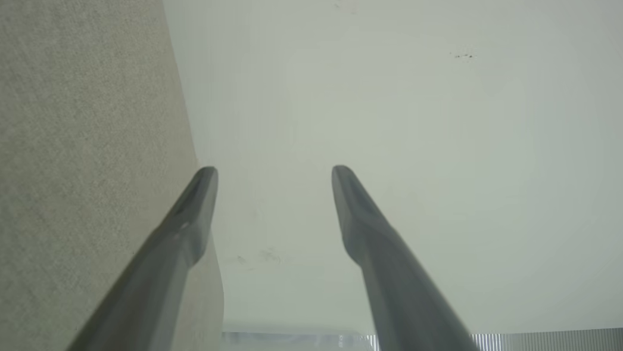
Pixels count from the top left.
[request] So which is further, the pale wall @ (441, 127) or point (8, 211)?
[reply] It's the pale wall @ (441, 127).
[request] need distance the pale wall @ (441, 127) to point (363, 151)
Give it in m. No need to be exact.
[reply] Best guess: 0.18 m.
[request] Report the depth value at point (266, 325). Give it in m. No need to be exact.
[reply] 1.20 m or so.
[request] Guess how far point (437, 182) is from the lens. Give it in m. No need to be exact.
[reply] Close to 0.77 m.
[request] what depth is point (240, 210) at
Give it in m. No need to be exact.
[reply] Point (240, 210) sits about 0.79 m away.
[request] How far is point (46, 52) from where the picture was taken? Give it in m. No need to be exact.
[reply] Approximately 0.14 m.
